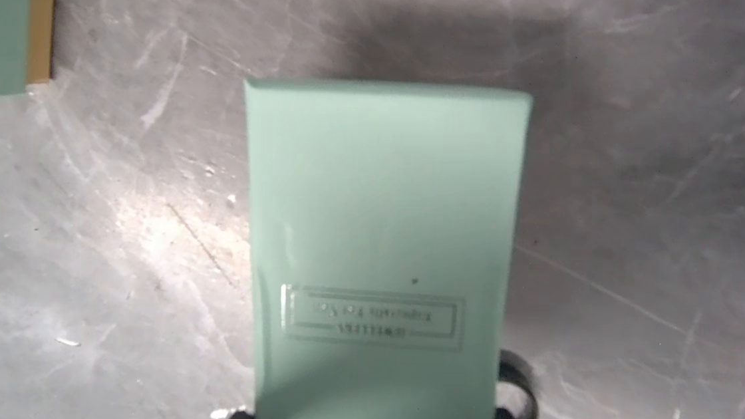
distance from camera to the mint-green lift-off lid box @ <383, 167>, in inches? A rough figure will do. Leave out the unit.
3

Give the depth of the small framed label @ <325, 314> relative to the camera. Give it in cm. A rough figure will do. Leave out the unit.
8

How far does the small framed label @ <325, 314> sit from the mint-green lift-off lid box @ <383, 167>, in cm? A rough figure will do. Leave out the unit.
3

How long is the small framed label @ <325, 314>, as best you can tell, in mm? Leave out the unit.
34

